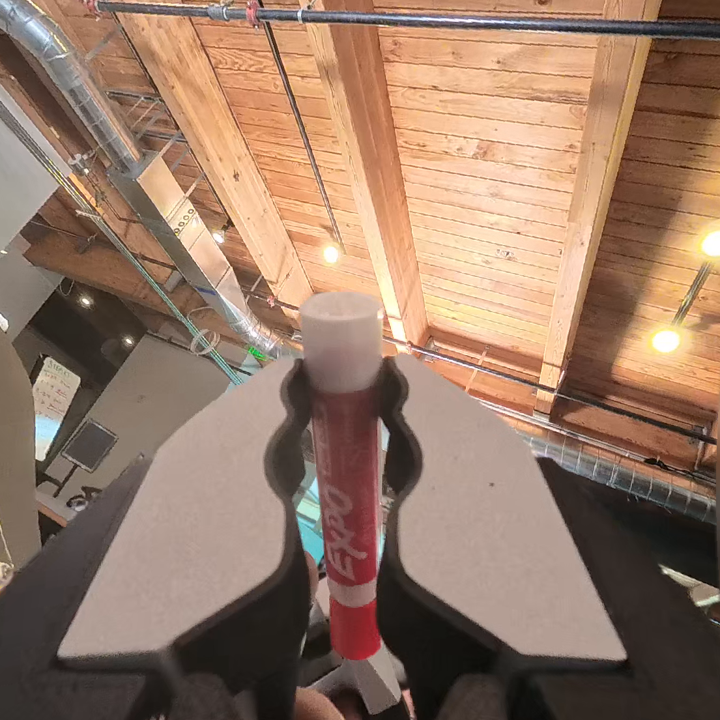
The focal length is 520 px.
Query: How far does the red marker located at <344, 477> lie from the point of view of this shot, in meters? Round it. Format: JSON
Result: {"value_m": 0.13}
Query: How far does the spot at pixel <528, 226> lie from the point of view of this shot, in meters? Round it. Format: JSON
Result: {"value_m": 3.37}
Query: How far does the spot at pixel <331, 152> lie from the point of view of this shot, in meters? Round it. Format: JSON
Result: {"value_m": 3.65}
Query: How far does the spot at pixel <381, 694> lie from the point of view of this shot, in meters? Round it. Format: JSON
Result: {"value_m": 0.20}
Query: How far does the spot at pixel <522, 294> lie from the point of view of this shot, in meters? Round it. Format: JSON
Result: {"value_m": 3.93}
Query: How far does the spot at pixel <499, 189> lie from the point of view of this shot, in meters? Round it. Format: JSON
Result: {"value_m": 3.25}
